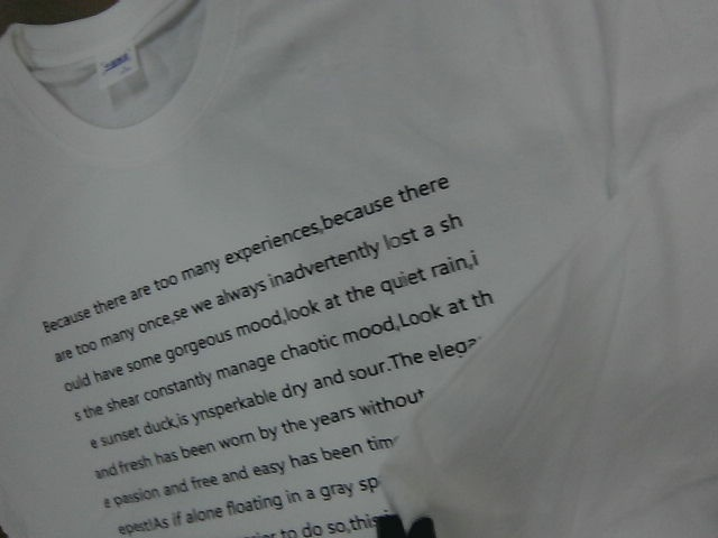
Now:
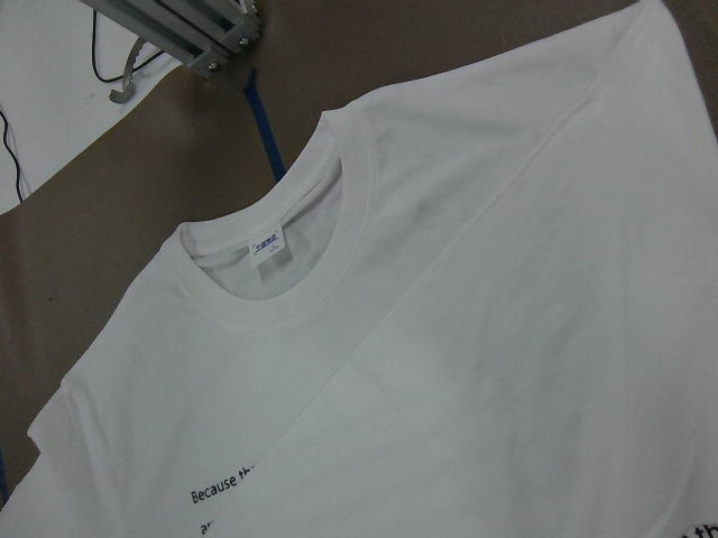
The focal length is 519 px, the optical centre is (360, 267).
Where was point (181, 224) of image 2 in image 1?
[13, 25]
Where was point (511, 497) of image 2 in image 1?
[349, 338]
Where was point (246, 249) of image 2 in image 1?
[93, 67]
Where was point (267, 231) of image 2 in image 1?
[118, 49]
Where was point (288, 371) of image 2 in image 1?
[143, 209]
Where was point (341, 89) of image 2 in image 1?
out of view
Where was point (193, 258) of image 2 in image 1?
[30, 69]
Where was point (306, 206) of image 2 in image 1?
[165, 25]
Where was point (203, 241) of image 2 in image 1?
[42, 50]
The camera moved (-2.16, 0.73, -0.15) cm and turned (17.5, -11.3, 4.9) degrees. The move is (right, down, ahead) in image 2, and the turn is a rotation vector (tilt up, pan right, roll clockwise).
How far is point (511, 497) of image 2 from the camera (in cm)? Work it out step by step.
In image 1: (349, 338)
Lens distortion: small
Corrected for the turn = (349, 338) rotated by (-17.5, 11.3, -4.9) degrees = (471, 512)
Shift in x = 471 − 511 = -40 px
Pixels from centre = 471 − 360 = 111 px
Depth = (focal length × move right − pixels from centre × move ahead) / shift = (519 × (-2.16) − 111 × (-0.15)) / (-40) = (-1121.04 − (-16.65)) / (-40) = -1104.39 / (-40) = 27.6 cm
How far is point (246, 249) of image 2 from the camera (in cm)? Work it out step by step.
In image 1: (93, 67)
Lens distortion: small
Corrected for the turn = (93, 67) rotated by (-17.5, 11.3, -4.9) degrees = (216, 259)
Shift in x = 216 − 246 = -30 px
Pixels from centre = 216 − 360 = -144 px
Depth = (focal length × move right − pixels from centre × move ahead) / shift = (519 × (-2.16) − (-144) × (-0.15)) / (-30) = (-1121.04 − 21.6) / (-30) = -1142.64 / (-30) = 38.1 cm
